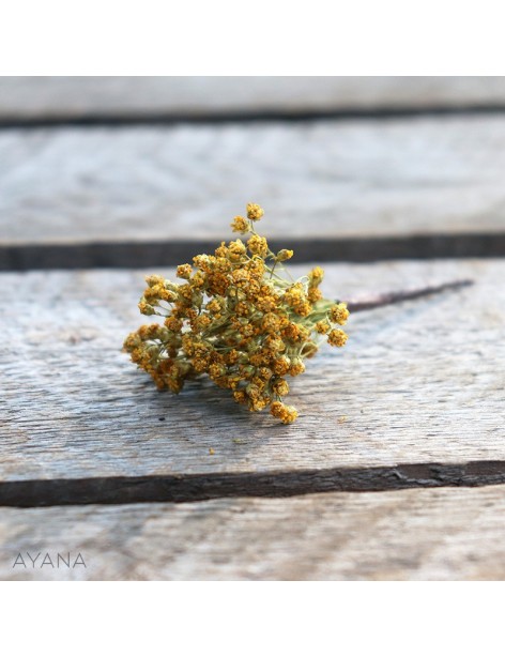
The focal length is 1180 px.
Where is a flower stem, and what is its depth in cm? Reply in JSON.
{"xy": [403, 295], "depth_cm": 28.3}
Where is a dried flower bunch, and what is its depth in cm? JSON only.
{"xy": [235, 321], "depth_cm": 22.9}
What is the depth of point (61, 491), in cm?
21.8
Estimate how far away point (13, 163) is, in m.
0.36
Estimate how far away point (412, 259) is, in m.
0.31
